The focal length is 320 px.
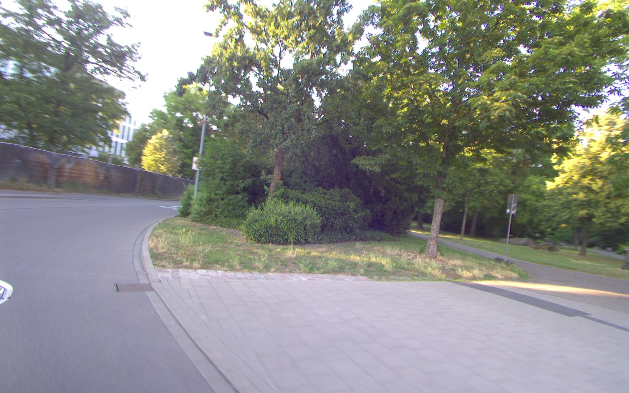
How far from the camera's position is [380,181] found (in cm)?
1691

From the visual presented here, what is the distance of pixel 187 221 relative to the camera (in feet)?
46.0

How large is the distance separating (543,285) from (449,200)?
153 inches

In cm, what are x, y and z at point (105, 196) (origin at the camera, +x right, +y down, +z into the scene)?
(-1577, -64, 2425)

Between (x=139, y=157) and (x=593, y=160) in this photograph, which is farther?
(x=139, y=157)

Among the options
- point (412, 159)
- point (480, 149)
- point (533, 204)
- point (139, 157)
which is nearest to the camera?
point (412, 159)

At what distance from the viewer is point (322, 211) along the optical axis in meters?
12.5

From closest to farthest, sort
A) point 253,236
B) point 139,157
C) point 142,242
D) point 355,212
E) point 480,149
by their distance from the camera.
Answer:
point 142,242, point 253,236, point 480,149, point 355,212, point 139,157

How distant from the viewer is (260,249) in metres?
9.41

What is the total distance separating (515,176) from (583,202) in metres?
18.8

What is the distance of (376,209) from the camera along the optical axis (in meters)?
17.5

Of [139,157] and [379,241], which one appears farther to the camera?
[139,157]

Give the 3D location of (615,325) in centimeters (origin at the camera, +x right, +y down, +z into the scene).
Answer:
(567, 218, 612)

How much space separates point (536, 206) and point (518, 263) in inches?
1015

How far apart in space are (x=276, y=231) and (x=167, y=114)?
149ft

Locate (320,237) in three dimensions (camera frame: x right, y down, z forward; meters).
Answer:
(0.17, 1.13, 11.88)

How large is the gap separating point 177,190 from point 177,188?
0.22 metres

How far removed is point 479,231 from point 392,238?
36887mm

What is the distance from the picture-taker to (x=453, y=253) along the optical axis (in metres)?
15.0

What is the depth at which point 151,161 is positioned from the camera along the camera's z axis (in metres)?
34.0

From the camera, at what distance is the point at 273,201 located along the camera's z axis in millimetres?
13163

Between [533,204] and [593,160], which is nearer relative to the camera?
[593,160]

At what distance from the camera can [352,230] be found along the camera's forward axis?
14203 millimetres
